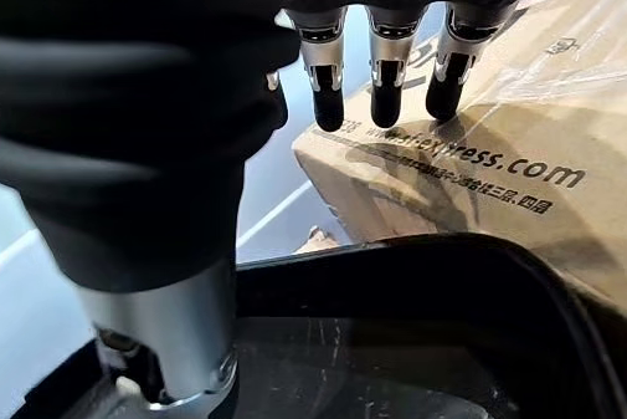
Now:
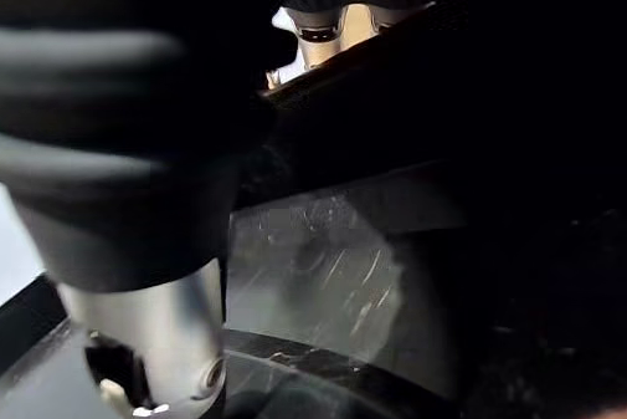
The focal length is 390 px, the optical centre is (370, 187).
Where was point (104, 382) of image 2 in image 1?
on the gripper
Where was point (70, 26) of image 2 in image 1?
on the gripper
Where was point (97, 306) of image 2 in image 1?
on the gripper
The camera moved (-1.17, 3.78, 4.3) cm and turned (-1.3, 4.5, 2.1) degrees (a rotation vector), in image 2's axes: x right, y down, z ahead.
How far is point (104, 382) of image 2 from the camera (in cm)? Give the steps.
Same point in image 1: it moves with the camera, so can't triangulate
Estimated depth ≈ 7.6 cm
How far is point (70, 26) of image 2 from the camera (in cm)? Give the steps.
Same point in image 1: it moves with the camera, so can't triangulate
Estimated depth ≈ 4.3 cm
